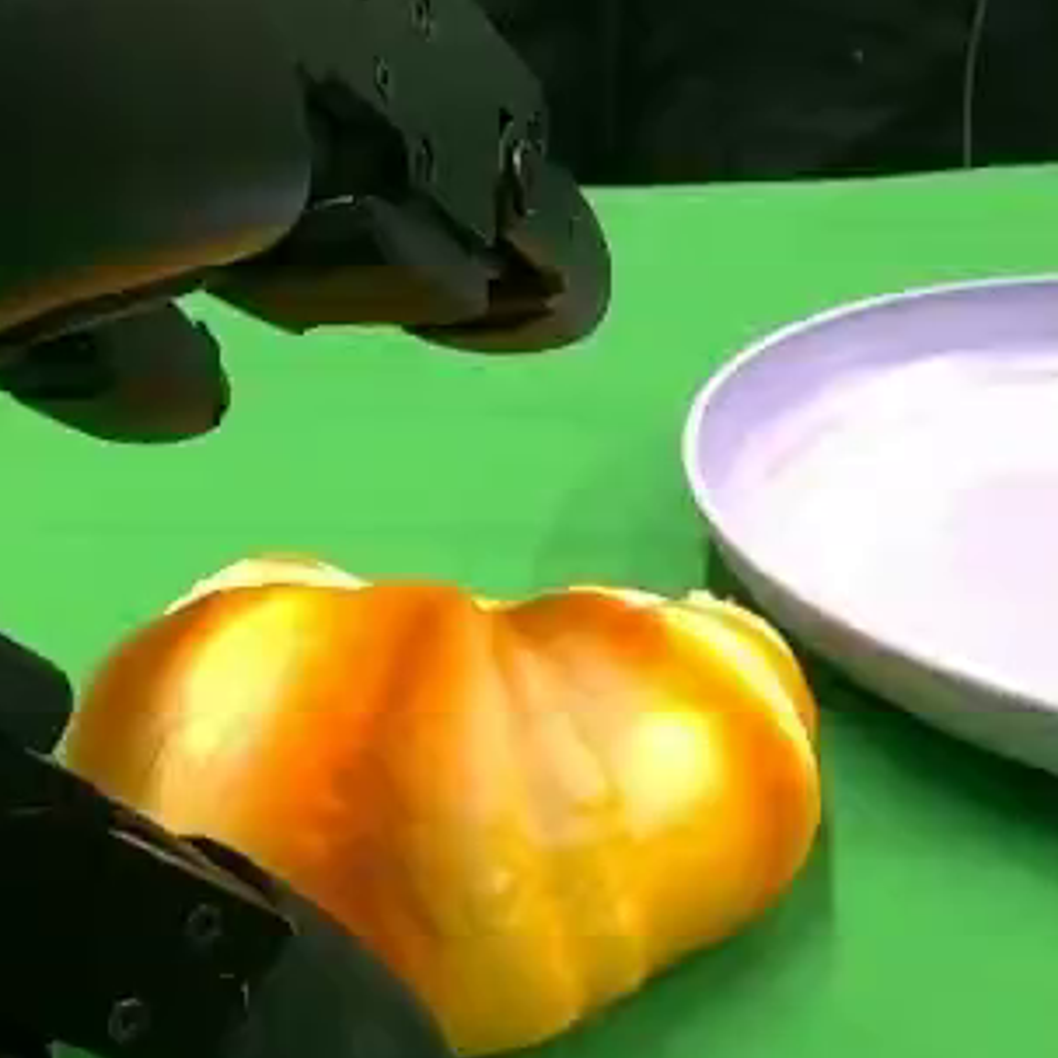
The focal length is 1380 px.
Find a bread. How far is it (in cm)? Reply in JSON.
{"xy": [473, 797], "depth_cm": 15.4}
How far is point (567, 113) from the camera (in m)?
0.947
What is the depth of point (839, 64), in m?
0.894
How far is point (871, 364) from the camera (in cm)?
31.4
